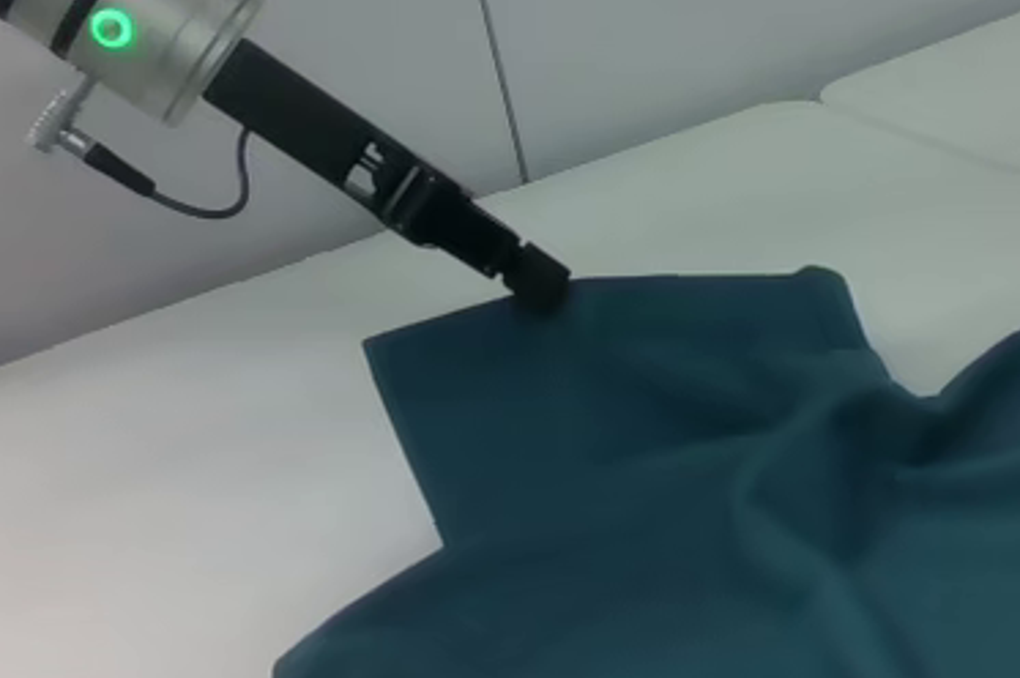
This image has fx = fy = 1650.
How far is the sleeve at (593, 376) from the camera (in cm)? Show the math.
True size ≈ 18.5 cm
Endpoints: (406, 450), (841, 279)
Apparent size = √((841 − 406)² + (450 − 279)²) = 467 px
Distance from the camera = focal length × true size ÷ apparent size = 1650 × 18.5 ÷ 467 = 65.4 cm
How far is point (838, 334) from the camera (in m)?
0.642
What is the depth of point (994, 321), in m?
0.645
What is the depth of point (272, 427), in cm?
69.5
